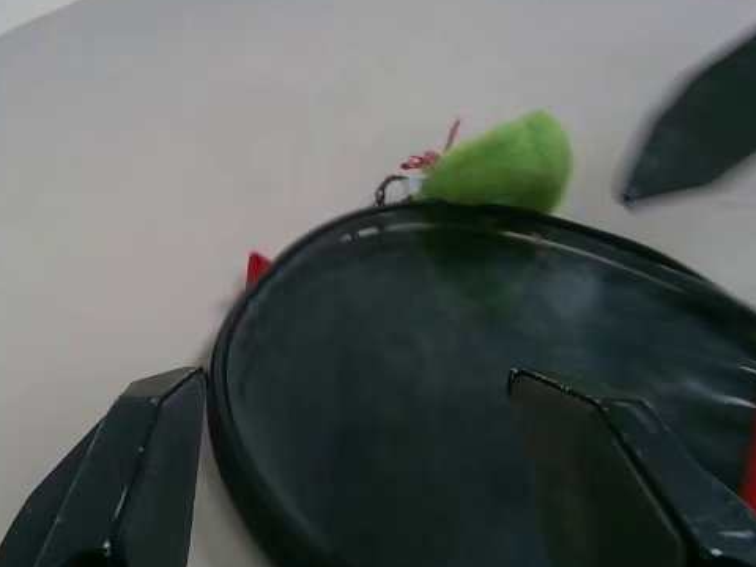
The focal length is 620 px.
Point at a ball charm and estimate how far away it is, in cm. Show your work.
Location: (496, 161)
Endpoints: (444, 152), (573, 165)
Apparent size = sqrt((573 - 444)^2 + (165 - 152)^2) = 130 px
Real size: about 5.2 cm
Depth = focal length * real size / apparent size = 620 * 5.2 / 130 = 24.8 cm
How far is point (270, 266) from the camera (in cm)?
22.4
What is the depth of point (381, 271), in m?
0.23
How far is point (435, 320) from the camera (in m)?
0.22
